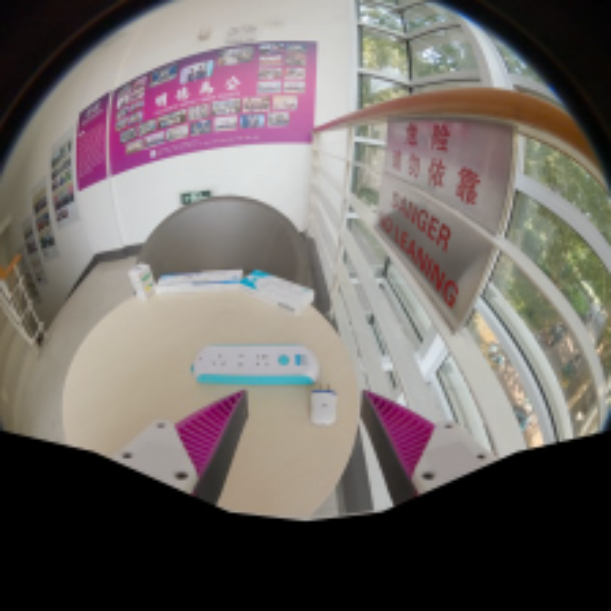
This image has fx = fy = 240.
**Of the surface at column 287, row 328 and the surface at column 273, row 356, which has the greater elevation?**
The surface at column 273, row 356

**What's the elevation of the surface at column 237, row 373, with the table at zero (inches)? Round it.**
1 inch

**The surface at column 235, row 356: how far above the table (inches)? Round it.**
1 inch

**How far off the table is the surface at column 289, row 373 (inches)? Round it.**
1 inch

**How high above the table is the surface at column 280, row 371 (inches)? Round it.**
1 inch

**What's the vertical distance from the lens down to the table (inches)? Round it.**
13 inches

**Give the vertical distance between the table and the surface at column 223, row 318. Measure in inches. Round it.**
0 inches

